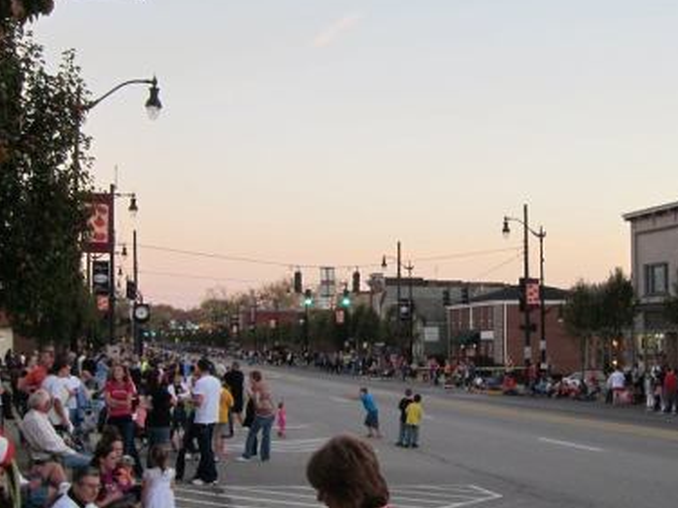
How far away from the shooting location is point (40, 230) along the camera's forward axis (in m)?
15.5

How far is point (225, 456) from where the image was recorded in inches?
862

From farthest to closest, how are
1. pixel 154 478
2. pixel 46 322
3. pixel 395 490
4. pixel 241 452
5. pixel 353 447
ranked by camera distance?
pixel 46 322 → pixel 241 452 → pixel 395 490 → pixel 154 478 → pixel 353 447

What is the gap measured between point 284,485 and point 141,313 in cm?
3060

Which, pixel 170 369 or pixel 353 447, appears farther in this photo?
pixel 170 369

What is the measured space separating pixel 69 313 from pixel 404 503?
73.7 ft

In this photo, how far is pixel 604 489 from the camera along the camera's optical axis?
51.0ft

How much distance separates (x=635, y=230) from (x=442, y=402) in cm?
1838

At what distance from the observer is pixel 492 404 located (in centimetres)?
4131

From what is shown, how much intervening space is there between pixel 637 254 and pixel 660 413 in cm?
2001

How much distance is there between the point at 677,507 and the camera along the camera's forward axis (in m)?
13.6

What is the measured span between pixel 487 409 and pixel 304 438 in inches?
490

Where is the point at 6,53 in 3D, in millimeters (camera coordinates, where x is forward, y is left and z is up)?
(12220, 3634, 2196)

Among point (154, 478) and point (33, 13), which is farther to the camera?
point (154, 478)

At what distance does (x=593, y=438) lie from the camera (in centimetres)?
2461

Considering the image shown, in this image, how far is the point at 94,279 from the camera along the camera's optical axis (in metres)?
44.3

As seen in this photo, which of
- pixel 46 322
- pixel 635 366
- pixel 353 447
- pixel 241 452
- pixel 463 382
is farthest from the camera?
pixel 463 382

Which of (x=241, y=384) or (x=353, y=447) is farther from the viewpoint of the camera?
(x=241, y=384)

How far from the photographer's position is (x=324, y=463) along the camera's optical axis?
3.78 m

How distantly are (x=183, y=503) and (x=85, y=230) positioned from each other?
4.74 metres

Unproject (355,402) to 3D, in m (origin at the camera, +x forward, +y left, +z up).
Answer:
(42.82, -0.67, -6.01)

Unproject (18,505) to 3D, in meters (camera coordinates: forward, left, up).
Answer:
(6.49, 1.90, -1.51)

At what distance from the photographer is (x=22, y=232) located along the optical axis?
611 inches
